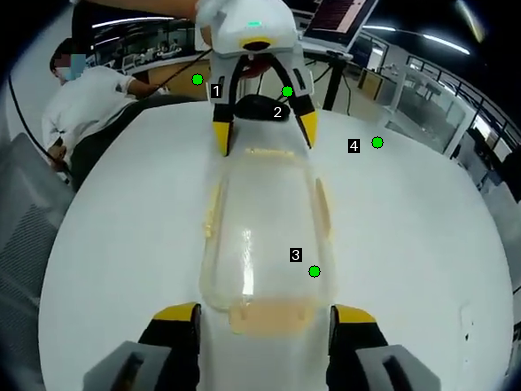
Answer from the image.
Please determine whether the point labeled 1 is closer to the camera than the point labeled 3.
no
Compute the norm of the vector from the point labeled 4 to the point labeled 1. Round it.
Just about 151 cm.
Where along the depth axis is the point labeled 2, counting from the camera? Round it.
That's 20 cm.
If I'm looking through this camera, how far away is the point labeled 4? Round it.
32 cm or so.
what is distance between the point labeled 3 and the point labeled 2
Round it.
Approximately 20 cm.
